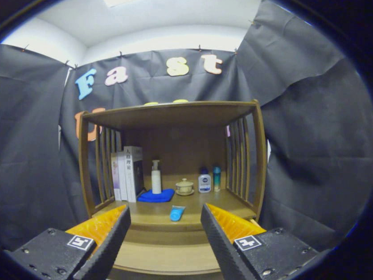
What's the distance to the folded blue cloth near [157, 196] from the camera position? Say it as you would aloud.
fifty-six centimetres

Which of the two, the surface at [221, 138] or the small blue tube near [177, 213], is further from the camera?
the surface at [221, 138]

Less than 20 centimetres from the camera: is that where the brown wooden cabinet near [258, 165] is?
no

